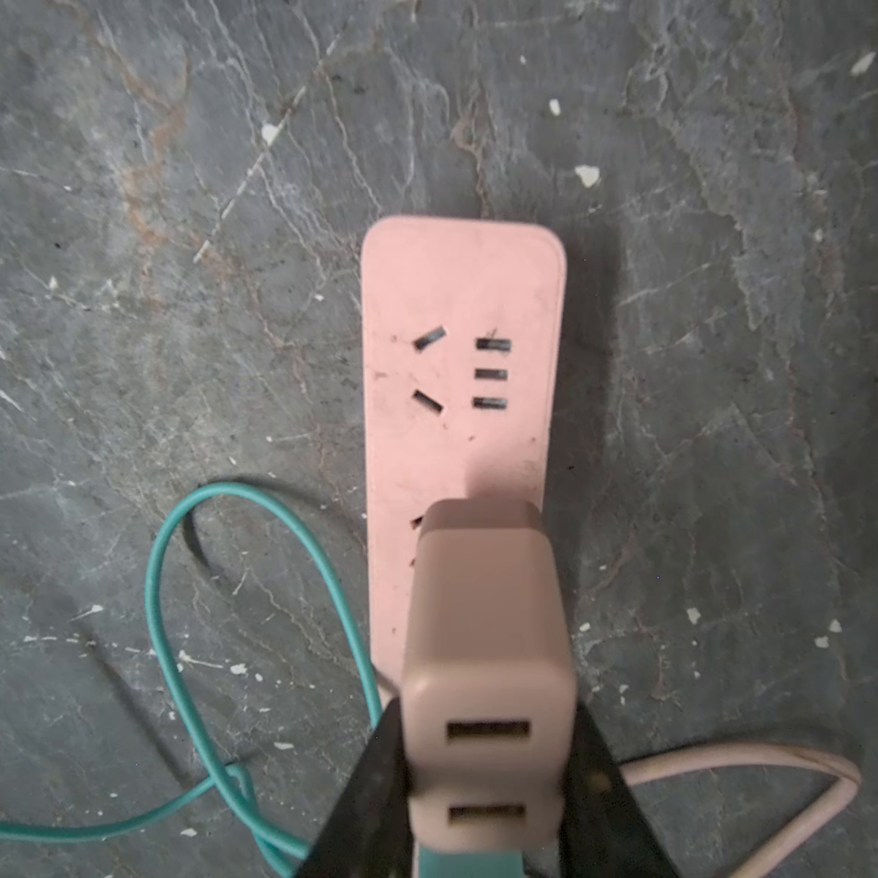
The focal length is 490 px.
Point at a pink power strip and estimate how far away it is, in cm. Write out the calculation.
Position in the image: (464, 282)
Edges: (366, 456), (546, 456)
Size in the image = 546 - 366 = 180 px
True size ~ 4.2 cm
Distance from the camera = focal length * true size / size in the image = 490 * 4.2 / 180 = 11.4 cm
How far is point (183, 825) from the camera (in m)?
0.198
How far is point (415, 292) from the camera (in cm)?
10.5
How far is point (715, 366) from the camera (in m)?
0.142
